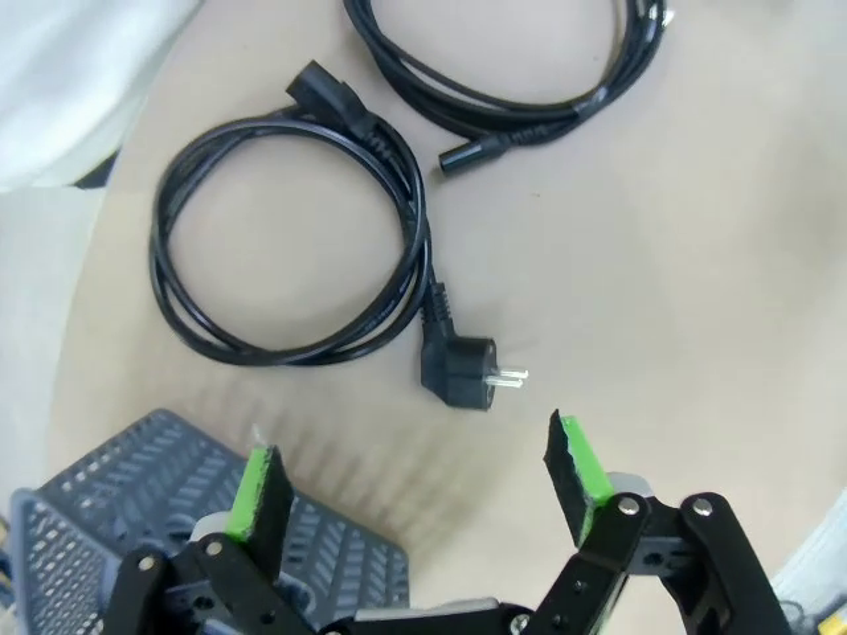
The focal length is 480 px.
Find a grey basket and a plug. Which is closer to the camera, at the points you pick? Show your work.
Grey basket: at (139, 490), depth ≈ 20.0 cm
Plug: at (459, 371), depth ≈ 23.4 cm
Depths: 20.0 < 23.4
Closer: grey basket
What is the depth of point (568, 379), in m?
0.262
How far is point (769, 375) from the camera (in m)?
0.259
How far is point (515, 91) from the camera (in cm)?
22.6
